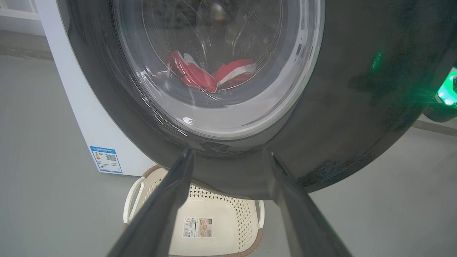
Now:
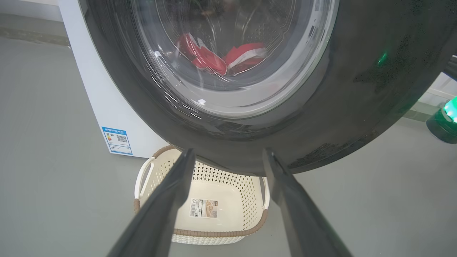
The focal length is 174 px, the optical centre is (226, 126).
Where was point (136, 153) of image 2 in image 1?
[126, 171]
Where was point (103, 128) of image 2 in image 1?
[91, 147]
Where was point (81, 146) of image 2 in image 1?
[68, 165]
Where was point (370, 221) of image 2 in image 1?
[367, 231]
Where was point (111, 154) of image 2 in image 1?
[100, 173]
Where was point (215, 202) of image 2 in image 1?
[209, 220]
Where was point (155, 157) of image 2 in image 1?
[145, 176]
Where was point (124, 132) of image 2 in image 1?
[113, 151]
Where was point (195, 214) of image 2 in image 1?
[189, 234]
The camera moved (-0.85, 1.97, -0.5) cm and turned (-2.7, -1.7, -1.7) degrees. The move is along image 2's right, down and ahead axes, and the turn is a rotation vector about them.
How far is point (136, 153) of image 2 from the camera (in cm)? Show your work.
In image 1: (126, 171)
Lens distortion: small
Without the rotation = (126, 171) rotated by (2.7, 1.7, 1.7) degrees = (133, 159)
Parallax in y = 159 - 153 = 6 px, too small to triangulate
Estimated depth ≈ 56.3 cm
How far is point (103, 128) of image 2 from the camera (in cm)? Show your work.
In image 1: (91, 147)
Lens distortion: small
Without the rotation = (91, 147) rotated by (2.7, 1.7, 1.7) degrees = (99, 135)
Parallax in y = 135 - 128 = 7 px, too small to triangulate
Estimated depth ≈ 49.4 cm
